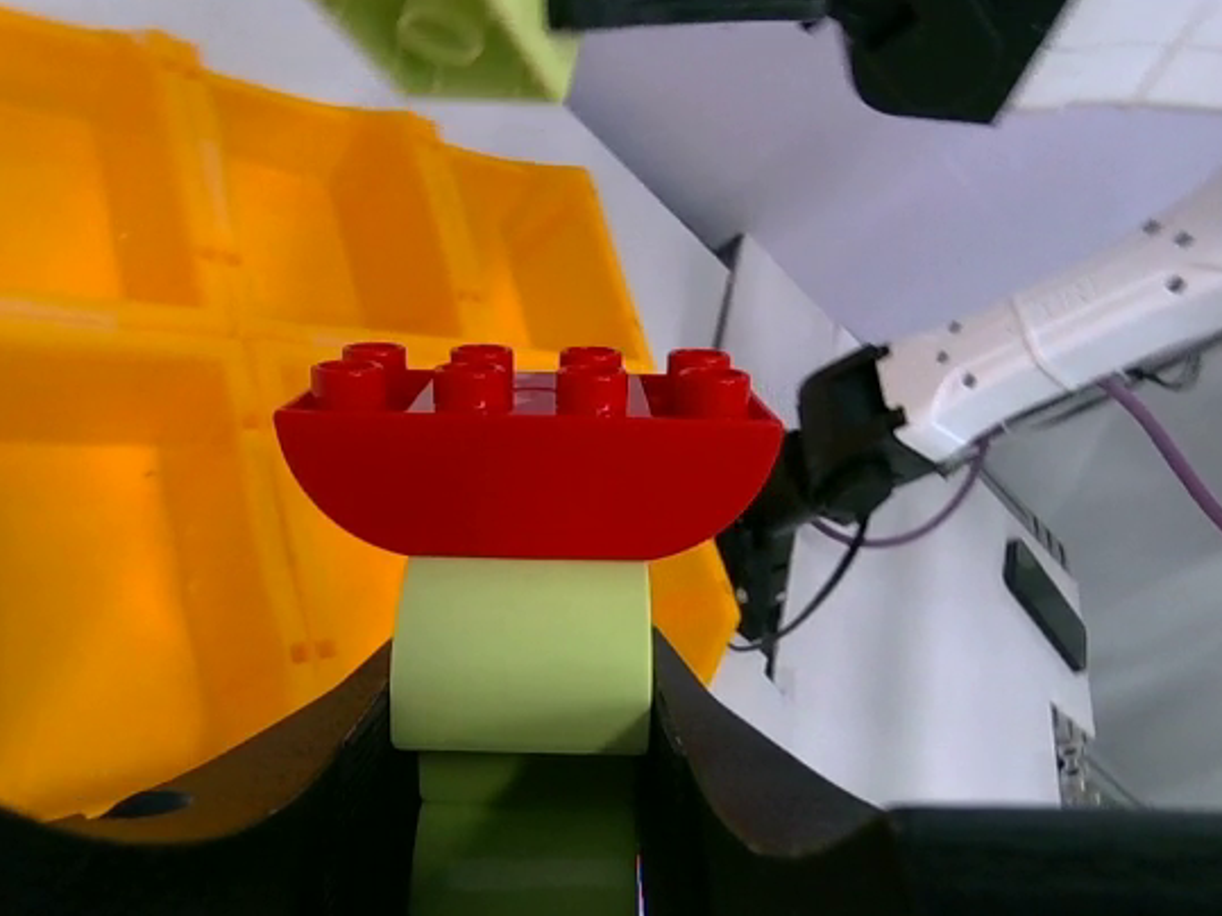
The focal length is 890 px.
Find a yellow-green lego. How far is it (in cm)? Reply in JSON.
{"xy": [472, 39], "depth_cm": 13.4}
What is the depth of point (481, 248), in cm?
55.1
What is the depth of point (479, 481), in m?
0.110
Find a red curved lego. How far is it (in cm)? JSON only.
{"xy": [472, 459], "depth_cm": 10.9}
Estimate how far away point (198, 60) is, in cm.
36.4
